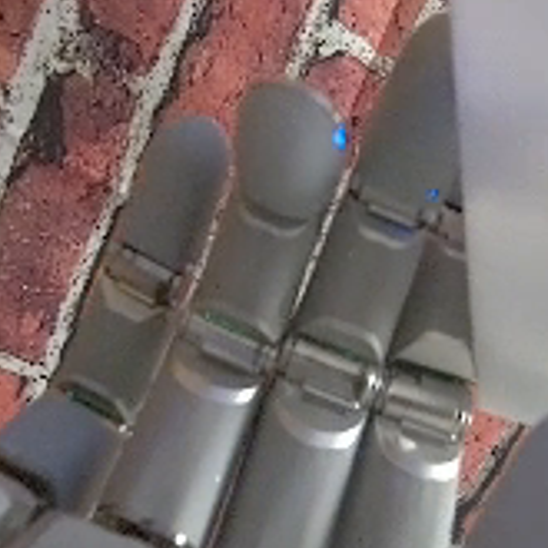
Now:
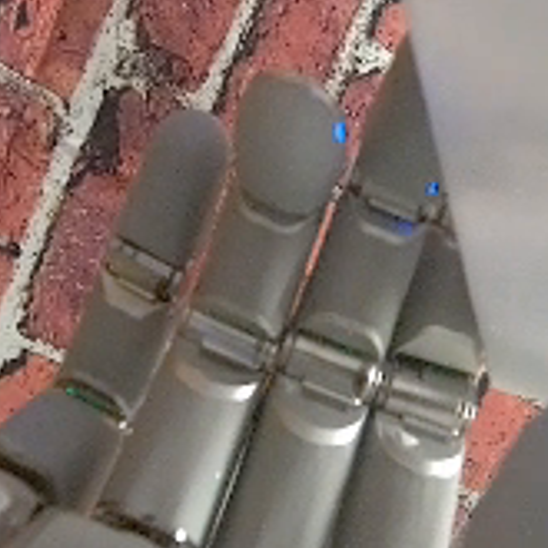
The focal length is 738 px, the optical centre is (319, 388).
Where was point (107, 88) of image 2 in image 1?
[50, 72]
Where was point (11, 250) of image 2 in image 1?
out of view
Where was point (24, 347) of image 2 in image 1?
out of view
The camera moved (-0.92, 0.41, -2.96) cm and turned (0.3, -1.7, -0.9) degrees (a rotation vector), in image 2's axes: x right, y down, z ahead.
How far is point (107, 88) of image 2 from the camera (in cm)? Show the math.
In image 1: (50, 72)
Lens distortion: small, but non-square pixels can throw off triangulation
Depth ≈ 49.1 cm
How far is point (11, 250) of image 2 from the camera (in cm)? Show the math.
In image 1: out of view, so can't triangulate
Depth ≈ 50.9 cm
